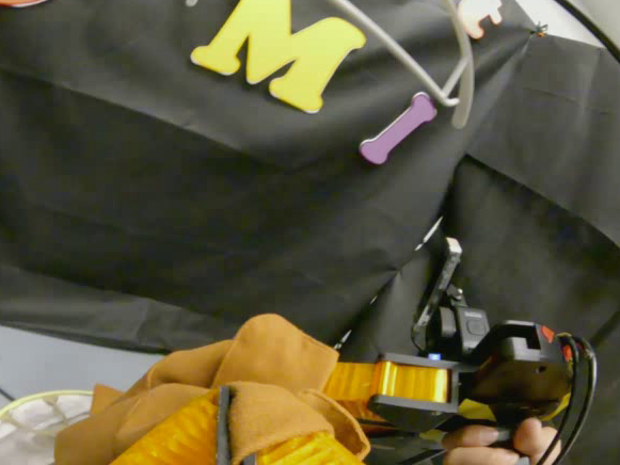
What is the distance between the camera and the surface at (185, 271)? Approximately 84.6 cm
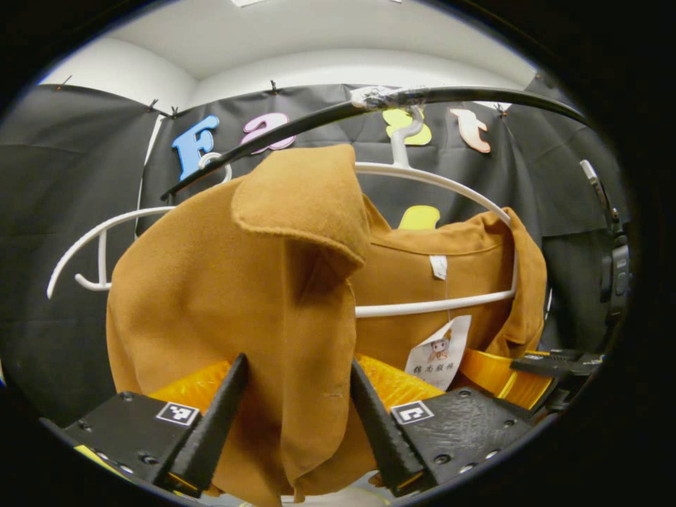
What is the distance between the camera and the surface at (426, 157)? Approximately 66.4 cm
